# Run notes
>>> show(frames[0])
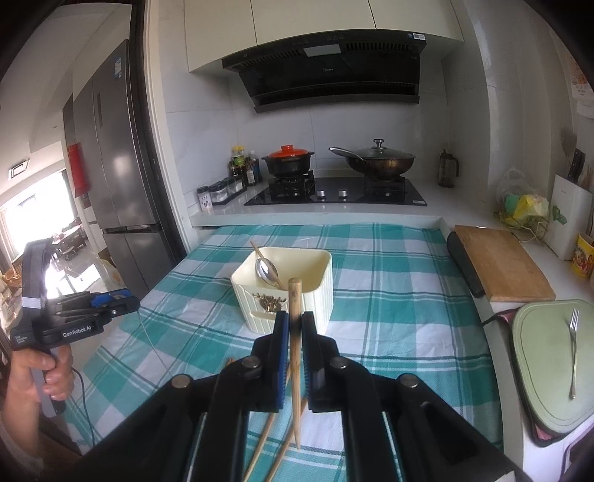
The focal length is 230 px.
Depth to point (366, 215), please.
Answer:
Roughly 74.1 centimeters.
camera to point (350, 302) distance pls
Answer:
Roughly 47.1 centimeters.
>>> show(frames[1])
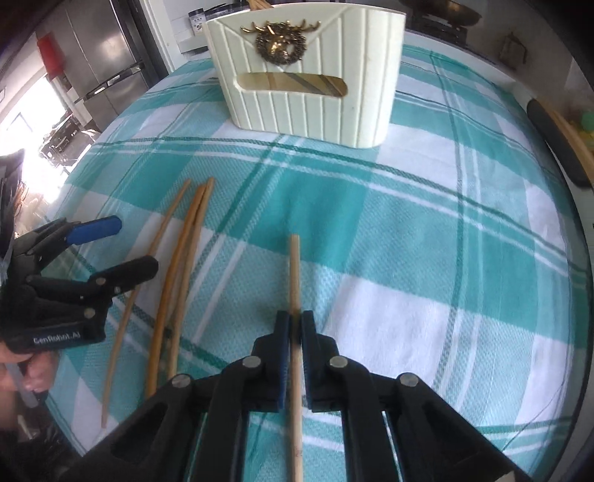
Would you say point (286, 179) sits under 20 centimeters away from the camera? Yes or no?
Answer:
Yes.
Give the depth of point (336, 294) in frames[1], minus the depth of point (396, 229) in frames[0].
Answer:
-57.6 centimeters.
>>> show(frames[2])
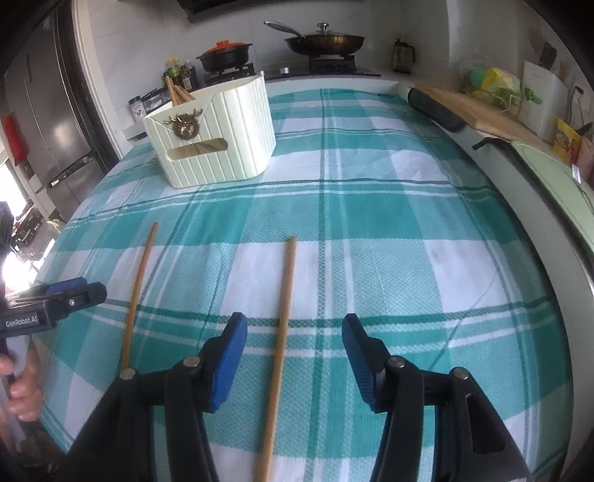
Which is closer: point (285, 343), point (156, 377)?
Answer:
Point (156, 377).
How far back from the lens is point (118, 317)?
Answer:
Roughly 17.6 centimeters.
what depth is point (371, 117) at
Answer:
Roughly 40.0 centimeters.
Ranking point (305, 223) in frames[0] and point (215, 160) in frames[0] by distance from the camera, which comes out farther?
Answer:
Point (215, 160) in frames[0].
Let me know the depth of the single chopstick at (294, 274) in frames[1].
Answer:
Roughly 13.5 centimeters.
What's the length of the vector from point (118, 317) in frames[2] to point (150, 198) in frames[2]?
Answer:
Roughly 21.1 centimeters.
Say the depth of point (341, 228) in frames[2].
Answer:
Roughly 21.3 centimeters.
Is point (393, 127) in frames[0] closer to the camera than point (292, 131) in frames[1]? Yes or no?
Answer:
No.
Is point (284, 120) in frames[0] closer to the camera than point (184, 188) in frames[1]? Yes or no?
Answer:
No.
